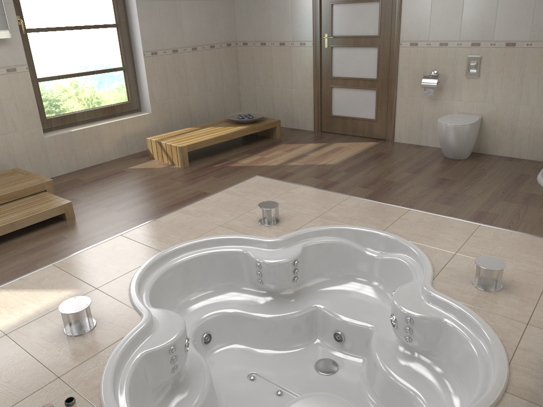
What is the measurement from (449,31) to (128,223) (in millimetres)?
3472

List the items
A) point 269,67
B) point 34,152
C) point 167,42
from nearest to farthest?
point 34,152
point 167,42
point 269,67

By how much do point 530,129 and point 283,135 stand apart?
2.64m

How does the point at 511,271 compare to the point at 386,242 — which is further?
the point at 386,242

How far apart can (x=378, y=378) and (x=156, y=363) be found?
47.2 inches

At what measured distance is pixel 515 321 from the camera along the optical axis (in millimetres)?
2219

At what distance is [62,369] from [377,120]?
13.9 ft

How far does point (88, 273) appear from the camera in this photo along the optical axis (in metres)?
2.82

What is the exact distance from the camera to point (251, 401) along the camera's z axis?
2.67 metres

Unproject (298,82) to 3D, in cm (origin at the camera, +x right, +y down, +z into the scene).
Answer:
(34, -149, 579)

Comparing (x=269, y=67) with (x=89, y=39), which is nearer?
(x=89, y=39)

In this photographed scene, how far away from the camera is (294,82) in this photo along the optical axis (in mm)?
5835

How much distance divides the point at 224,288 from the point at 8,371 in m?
1.43

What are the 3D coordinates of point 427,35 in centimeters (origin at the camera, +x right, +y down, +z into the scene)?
(155, -166, 466)

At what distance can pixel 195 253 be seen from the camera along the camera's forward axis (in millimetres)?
3103

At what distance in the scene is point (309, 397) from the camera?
190cm

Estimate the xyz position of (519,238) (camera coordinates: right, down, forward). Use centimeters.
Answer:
(158, 22, 300)

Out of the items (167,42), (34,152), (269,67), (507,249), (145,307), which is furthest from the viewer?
(269,67)

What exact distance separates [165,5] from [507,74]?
3612mm

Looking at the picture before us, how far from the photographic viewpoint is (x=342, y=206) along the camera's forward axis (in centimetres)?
360

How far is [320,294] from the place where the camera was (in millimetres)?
3205

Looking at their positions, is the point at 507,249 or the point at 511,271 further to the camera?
the point at 507,249

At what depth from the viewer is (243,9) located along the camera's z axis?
596 cm
